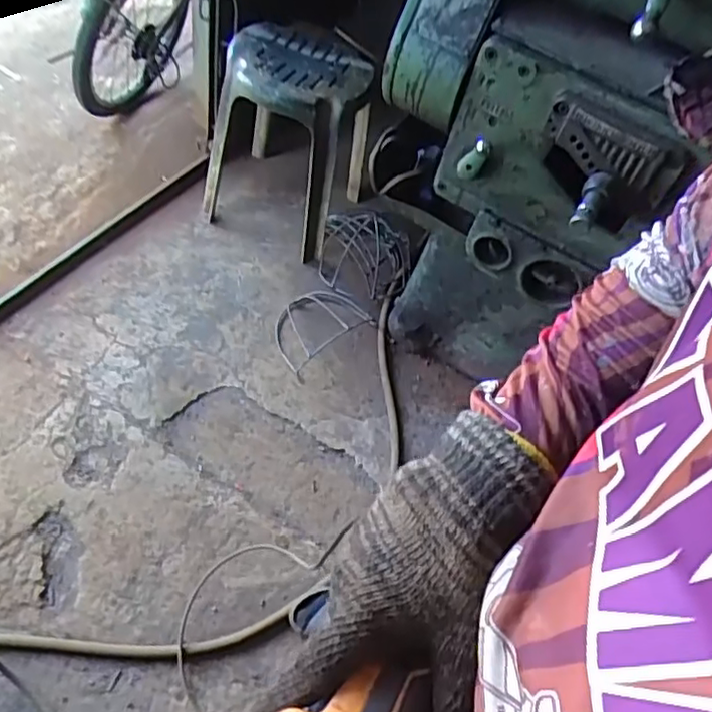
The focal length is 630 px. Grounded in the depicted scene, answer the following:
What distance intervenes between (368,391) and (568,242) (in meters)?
0.573

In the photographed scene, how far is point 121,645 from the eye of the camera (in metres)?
1.091

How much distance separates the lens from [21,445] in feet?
4.149

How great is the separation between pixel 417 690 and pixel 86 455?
1.108 m

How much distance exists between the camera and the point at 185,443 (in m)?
1.319

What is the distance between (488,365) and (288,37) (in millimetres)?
853

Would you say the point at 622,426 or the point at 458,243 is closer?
the point at 622,426

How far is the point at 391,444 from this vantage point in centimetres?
140.1

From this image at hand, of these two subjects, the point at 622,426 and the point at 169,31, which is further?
the point at 169,31

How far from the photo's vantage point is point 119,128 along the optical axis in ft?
5.673

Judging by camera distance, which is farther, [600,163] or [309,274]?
[309,274]

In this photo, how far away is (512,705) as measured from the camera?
0.869ft

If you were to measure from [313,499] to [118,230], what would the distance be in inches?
32.82

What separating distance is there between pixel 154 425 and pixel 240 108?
31.30 inches

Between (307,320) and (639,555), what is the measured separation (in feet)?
4.148

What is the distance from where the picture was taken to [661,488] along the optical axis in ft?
0.818

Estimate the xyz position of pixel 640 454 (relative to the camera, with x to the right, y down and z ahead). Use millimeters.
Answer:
(118, 41, 265)

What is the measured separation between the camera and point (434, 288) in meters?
1.471

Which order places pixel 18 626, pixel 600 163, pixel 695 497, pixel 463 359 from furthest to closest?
pixel 463 359, pixel 18 626, pixel 600 163, pixel 695 497

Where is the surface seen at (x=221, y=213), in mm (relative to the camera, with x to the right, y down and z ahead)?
(-351, -372, 1652)

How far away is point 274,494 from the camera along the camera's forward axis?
1295mm

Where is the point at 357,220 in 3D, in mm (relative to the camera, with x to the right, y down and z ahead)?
(4, -337, 1574)

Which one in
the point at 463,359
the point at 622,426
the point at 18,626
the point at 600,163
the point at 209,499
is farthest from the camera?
the point at 463,359
